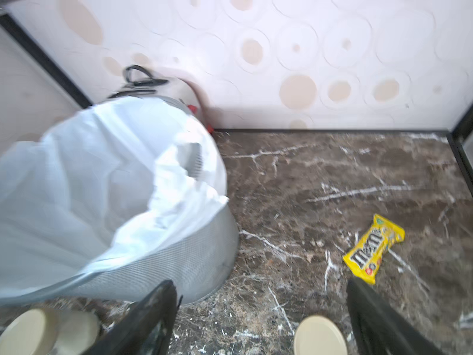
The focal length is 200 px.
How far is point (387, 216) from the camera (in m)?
0.421
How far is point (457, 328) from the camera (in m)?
0.308
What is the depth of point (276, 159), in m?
0.562
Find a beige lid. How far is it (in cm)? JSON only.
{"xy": [318, 339], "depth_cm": 31.6}
